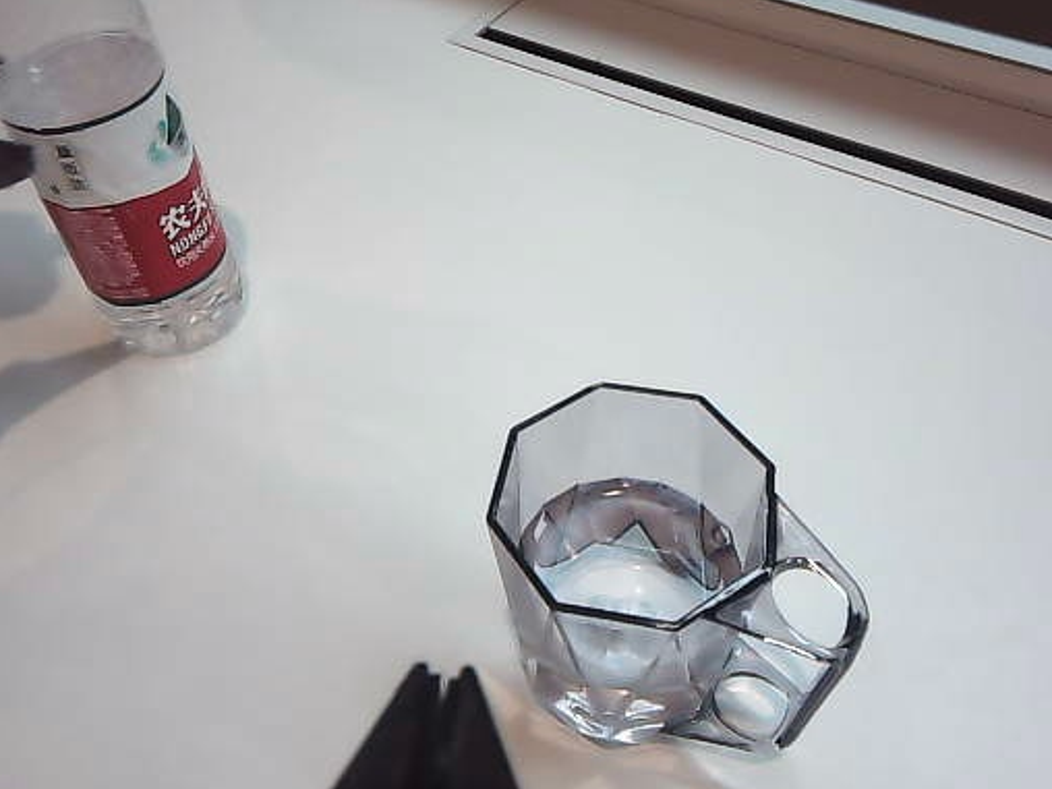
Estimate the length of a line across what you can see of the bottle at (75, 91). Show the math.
Physical span ≈ 6.1 cm
Edges: (4, 124), (161, 54)
Span in the image = √((161 − 4)² + (124 − 54)²) = 172 px
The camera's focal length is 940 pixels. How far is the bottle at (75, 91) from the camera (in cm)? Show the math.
Distance from the camera = focal length × physical span / span in the image = 940 × 6.1 / 172 = 33.3 cm
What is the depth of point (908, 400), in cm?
41.3
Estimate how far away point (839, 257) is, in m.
0.48
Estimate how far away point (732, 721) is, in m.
0.31
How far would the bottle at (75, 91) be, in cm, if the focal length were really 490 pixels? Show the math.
Distance from the camera = focal length × physical span / span in the image = 490 × 6.1 / 172 = 17.4 cm
